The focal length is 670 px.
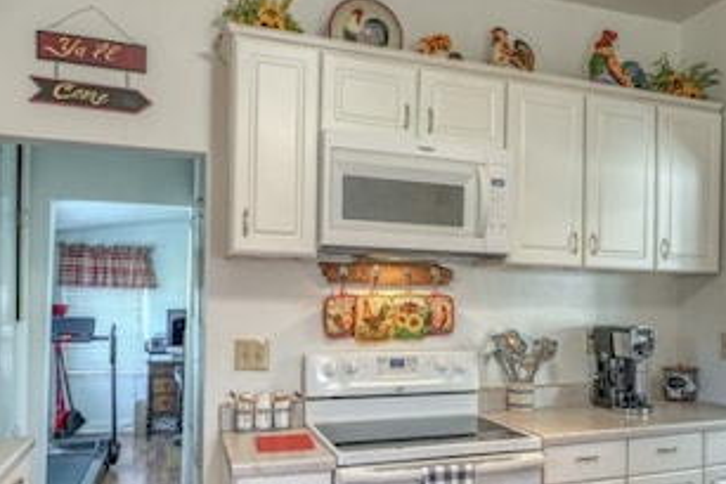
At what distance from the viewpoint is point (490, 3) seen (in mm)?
3191

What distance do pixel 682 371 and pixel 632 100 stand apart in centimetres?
134

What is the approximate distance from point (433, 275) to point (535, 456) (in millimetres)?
944

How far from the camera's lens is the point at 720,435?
2626 mm

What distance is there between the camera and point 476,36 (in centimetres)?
316

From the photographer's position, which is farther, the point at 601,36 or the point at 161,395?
the point at 161,395

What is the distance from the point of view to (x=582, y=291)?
126 inches

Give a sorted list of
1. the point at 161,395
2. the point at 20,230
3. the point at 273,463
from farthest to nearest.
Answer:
the point at 161,395
the point at 20,230
the point at 273,463

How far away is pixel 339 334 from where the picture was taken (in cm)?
283

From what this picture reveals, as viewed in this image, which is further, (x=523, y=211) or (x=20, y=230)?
(x=20, y=230)

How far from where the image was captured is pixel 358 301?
112 inches

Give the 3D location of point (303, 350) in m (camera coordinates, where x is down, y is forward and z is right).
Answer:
(0.46, 2.81, -0.23)

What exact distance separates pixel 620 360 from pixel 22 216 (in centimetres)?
351

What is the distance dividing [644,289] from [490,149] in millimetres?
1250

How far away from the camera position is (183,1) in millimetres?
2849

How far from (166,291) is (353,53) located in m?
5.62

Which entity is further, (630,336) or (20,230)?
(20,230)

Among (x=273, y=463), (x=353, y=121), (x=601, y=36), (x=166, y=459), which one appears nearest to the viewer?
(x=273, y=463)

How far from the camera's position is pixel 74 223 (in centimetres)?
728

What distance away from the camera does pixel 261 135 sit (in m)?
2.54

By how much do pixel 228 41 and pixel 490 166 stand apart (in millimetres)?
1105

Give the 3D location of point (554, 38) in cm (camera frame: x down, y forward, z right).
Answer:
(-97, 327, 94)

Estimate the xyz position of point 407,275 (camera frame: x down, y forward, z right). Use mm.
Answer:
(156, 2948, 213)
